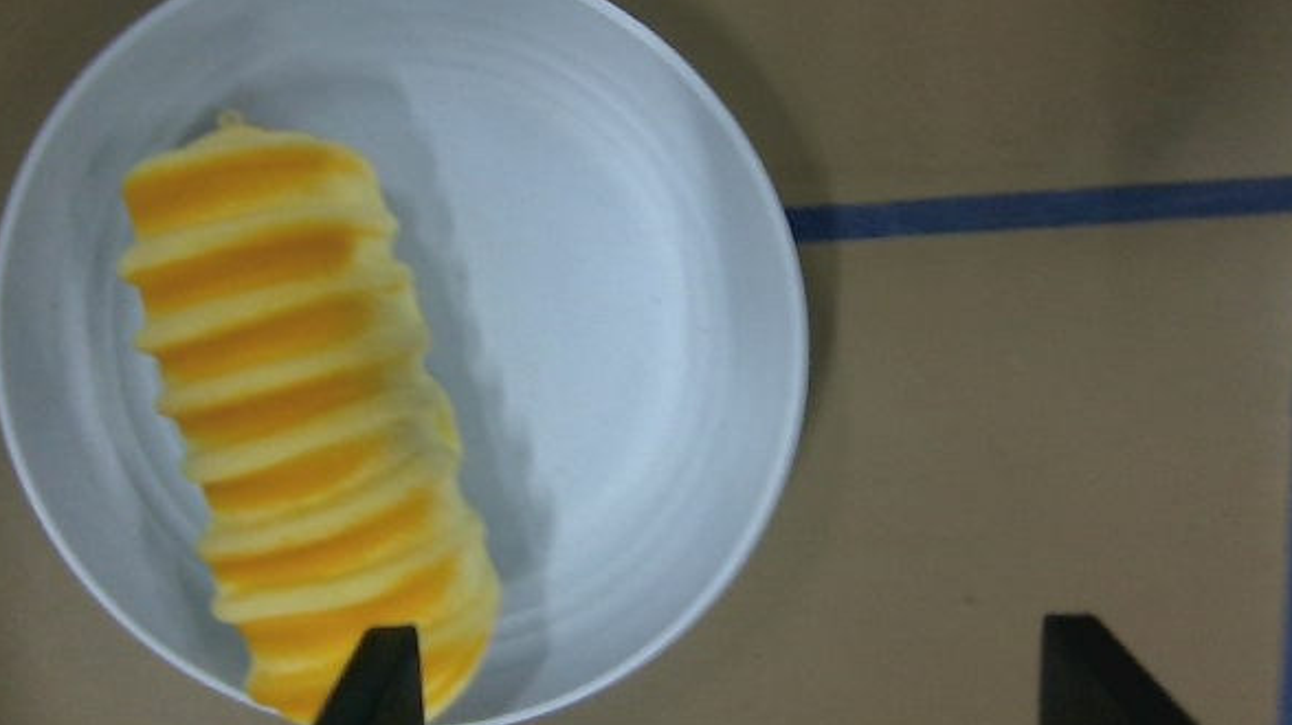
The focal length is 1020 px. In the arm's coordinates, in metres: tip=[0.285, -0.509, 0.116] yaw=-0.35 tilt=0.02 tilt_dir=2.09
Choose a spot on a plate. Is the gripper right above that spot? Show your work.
Plate: at (603, 302)
Where the gripper would land: (700, 453)
Gap right in the picture ≈ -0.025 m
Gap up in the picture ≈ 0.041 m
Picture right, in the arm's axes = (cos(yaw), sin(yaw)) = (cos(-0.35), sin(-0.35)) = (0.939, -0.343)
Picture up, in the arm's axes = (-sin(yaw), cos(yaw)) = (0.343, 0.939)
Move = gap right × picture right + gap up × picture up = -0.025 × (0.939, -0.343) + 0.041 × (0.343, 0.939) = (-0.009, 0.047) m
Goal = tip + move = (0.285, -0.509) + (-0.009, 0.047) = (0.276, -0.462) m
Distance to move = √((-0.009)² + 0.047²) = 0.048 m
Lined up (within 0.02 m)? 0.048 ≥ 0.02, so no
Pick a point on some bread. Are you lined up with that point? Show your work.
Bread: at (302, 420)
Where the gripper would land: (700, 453)
Gap right in the picture ≈ -0.090 m
Gap up in the picture ≈ 0.022 m
Picture right, in the arm's axes = (cos(yaw), sin(yaw)) = (cos(-0.35), sin(-0.35)) = (0.939, -0.343)
Picture up, in the arm's axes = (-sin(yaw), cos(yaw)) = (0.343, 0.939)
Move = gap right × picture right + gap up × picture up = -0.090 × (0.939, -0.343) + 0.022 × (0.343, 0.939) = (-0.077, 0.052) m
Goal = tip + move = (0.285, -0.509) + (-0.077, 0.052) = (0.208, -0.457) m
Distance to move = √((-0.077)² + 0.052²) = 0.093 m
Lined up (within 0.02 m)? 0.093 ≥ 0.02, so no
